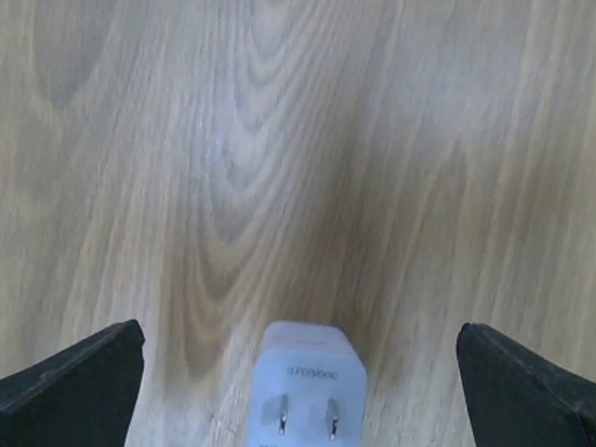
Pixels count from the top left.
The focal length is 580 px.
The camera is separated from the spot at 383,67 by 8.4 inches.
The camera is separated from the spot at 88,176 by 8.3 inches.
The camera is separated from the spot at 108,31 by 8.4 inches.
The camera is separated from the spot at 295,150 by 8.4 inches.
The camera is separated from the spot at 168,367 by 8.2 inches.
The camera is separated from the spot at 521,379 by 4.0 inches.
